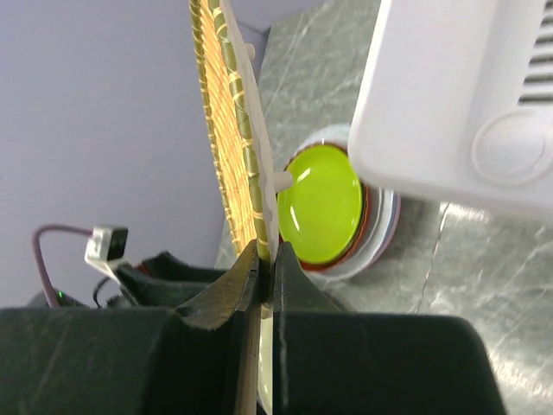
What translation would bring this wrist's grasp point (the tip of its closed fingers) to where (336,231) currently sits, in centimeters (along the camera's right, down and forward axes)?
(7.0, 1.3, 26.3)

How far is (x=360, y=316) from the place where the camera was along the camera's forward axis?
3.4 cm

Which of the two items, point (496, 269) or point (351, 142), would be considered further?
point (496, 269)

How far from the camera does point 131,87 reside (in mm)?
665

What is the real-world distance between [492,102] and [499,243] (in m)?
0.14

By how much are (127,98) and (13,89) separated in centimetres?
17.8

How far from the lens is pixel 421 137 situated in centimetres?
32.0

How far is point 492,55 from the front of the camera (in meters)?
0.34

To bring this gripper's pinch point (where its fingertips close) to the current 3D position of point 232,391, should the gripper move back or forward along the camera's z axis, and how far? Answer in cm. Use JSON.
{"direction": "back", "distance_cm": 8.6}

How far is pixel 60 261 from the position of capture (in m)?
0.65

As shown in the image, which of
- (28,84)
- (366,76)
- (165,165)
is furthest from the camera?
(165,165)

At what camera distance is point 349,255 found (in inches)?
15.84

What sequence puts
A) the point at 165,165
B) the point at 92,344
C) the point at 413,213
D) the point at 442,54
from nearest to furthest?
the point at 92,344
the point at 442,54
the point at 413,213
the point at 165,165

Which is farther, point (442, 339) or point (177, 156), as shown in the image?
point (177, 156)

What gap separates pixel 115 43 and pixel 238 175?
60.3 centimetres

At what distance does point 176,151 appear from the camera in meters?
0.74

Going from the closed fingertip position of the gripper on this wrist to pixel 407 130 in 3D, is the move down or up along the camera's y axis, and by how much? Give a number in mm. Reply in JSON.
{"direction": "up", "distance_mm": 87}

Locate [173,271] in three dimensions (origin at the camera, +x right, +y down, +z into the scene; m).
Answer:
(-0.152, 0.092, 0.470)

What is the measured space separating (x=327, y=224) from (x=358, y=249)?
5.0 centimetres

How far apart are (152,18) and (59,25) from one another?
6.44 inches

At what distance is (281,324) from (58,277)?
76.7 cm

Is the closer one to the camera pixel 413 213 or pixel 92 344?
pixel 92 344

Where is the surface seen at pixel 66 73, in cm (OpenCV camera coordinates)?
(-38.8, -23.8, 60.2)

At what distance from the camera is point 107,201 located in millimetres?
679

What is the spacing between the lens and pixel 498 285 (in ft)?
1.09

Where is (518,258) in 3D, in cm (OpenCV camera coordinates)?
(22.7, 5.0, 32.4)

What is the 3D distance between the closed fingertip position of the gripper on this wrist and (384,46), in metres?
0.22
